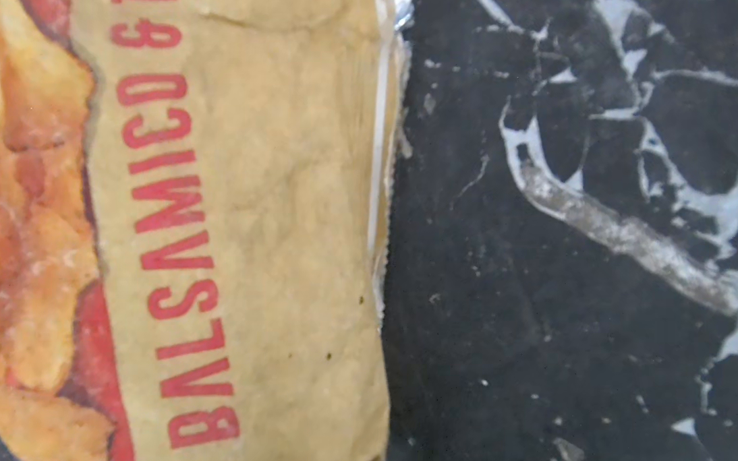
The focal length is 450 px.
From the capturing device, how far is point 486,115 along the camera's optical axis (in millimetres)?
114

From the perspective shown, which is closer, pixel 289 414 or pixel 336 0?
pixel 289 414

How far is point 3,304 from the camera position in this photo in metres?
0.09

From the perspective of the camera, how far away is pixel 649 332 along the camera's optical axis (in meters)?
0.10

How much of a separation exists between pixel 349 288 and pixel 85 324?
0.167 ft

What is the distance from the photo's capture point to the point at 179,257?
83 millimetres

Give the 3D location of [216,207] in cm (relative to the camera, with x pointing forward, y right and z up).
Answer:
(8.6, -2.9, 0.4)

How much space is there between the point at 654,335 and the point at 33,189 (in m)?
0.14

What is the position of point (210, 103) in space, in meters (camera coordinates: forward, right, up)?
(0.091, -0.031, 0.023)

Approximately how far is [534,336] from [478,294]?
0.02 meters

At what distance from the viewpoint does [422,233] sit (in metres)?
0.11

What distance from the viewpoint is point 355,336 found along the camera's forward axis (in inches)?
3.41

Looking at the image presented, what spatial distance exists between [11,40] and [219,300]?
0.07m

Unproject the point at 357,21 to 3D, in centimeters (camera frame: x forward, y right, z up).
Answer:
(10.1, -0.3, 4.0)

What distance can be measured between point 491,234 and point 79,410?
9.5cm

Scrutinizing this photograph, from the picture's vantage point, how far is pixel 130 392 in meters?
0.08

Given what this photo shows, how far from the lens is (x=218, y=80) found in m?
0.09

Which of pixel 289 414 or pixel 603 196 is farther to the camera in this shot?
pixel 603 196

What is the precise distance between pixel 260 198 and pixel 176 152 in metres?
0.02

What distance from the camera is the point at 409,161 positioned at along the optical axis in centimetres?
11.5
